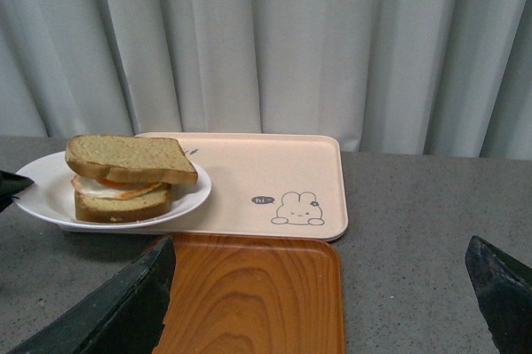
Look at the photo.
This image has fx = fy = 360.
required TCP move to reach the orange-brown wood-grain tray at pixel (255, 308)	Left 37 mm / down 225 mm / forward 154 mm
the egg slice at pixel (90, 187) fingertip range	390 mm
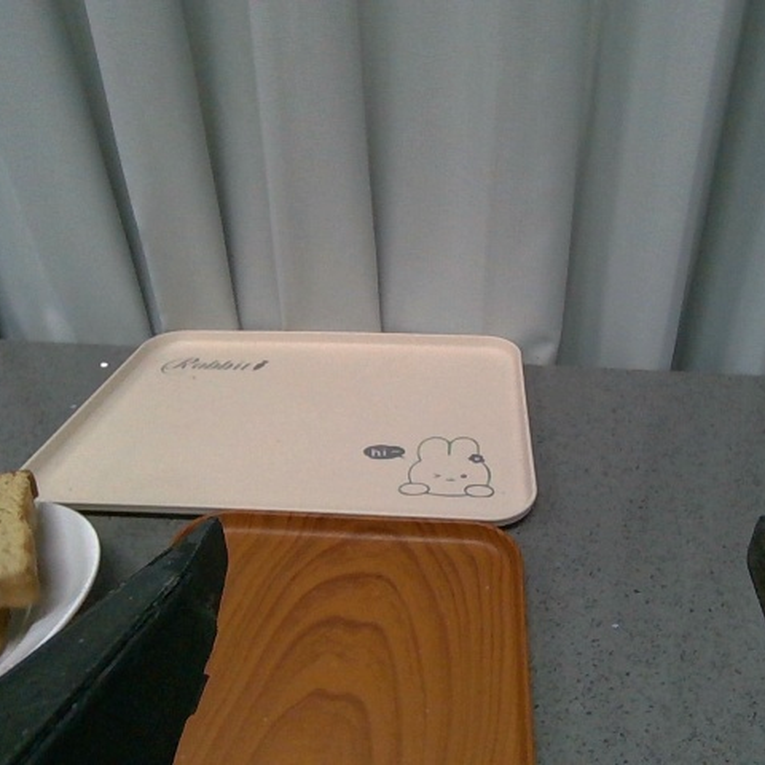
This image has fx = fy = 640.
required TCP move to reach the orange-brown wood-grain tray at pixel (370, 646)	Left 37 mm / down 225 mm / forward 154 mm
